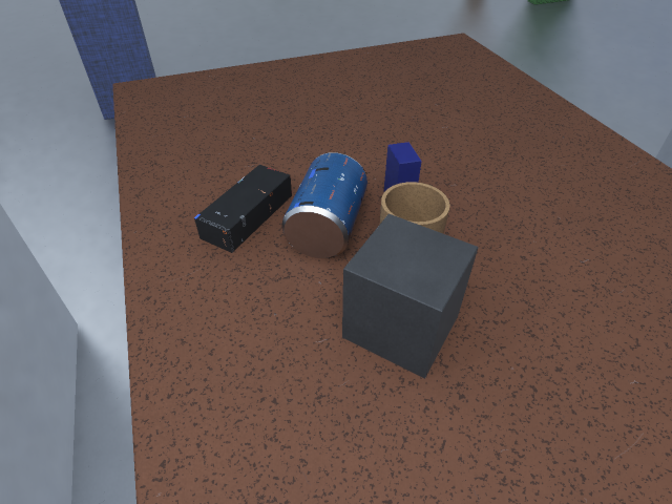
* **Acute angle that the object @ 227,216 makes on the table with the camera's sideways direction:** 60°
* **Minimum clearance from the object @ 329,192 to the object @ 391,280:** 46 millimetres
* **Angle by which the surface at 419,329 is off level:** 90°
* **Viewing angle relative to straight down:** 46°
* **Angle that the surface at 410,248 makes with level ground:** 0°
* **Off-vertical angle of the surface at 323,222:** 1°
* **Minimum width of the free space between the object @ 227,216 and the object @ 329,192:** 24 millimetres
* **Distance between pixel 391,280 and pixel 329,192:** 157 millimetres
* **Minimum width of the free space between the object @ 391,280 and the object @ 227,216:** 166 millimetres
